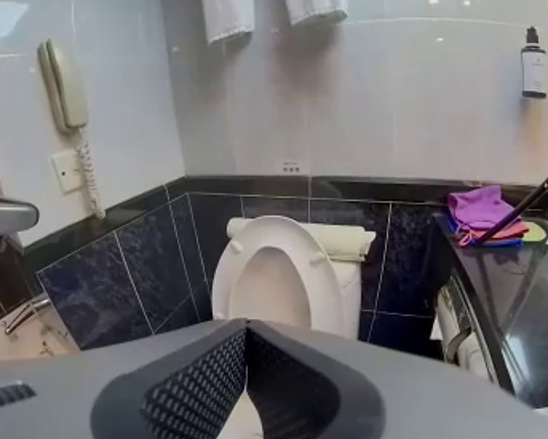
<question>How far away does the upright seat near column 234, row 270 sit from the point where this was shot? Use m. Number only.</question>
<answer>0.642</answer>
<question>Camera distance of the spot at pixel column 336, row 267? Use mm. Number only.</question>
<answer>641</answer>
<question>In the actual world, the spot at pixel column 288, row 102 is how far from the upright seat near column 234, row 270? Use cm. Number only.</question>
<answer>48.3</answer>
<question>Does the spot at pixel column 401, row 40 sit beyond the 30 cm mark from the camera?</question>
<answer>Yep</answer>
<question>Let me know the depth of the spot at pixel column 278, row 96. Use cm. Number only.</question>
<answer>62.0</answer>
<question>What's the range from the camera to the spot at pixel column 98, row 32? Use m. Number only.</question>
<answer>0.423</answer>
